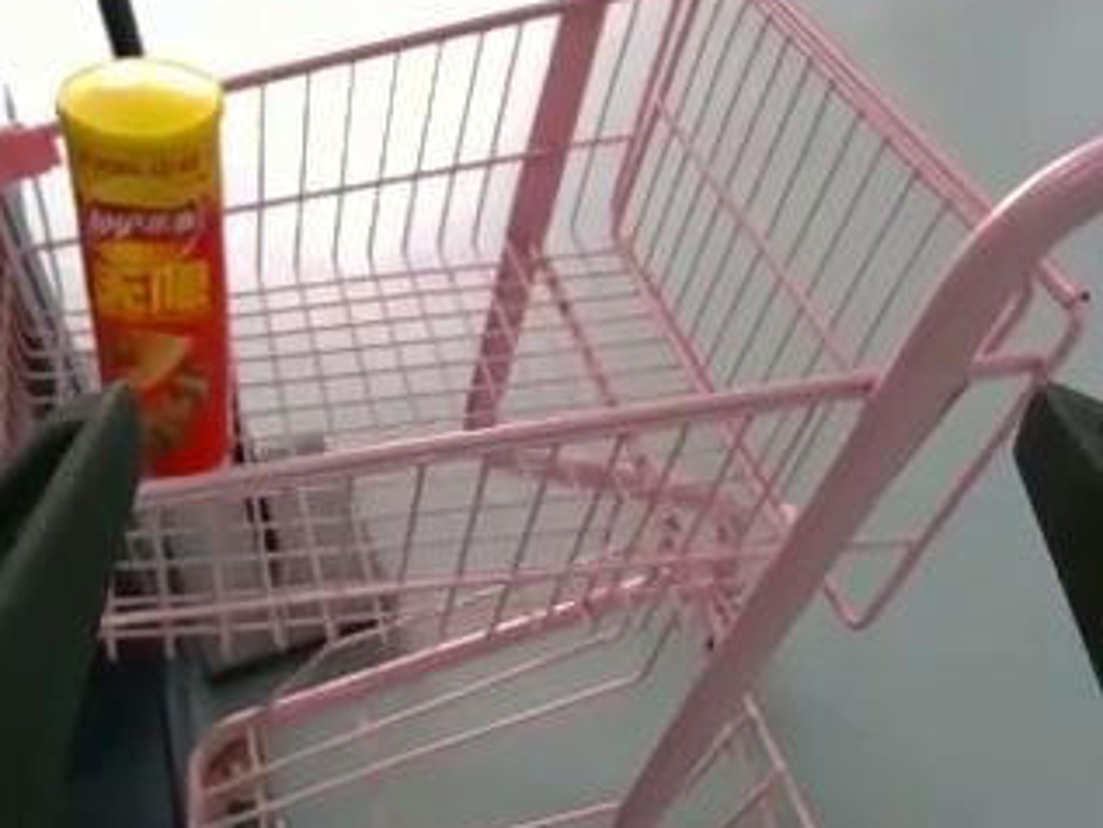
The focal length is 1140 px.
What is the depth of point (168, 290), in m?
0.53
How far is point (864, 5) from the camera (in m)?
2.48
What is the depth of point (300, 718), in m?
1.15
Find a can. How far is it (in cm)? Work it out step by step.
Location: (137, 102)
Opposite edges: (84, 270), (223, 265)
Size in pixels = √((223 - 84)² + (270 - 265)²) = 139 px
Real size ≈ 6.2 cm
Depth = focal length × real size / size in pixels = 1140 × 6.2 / 139 = 50.8 cm
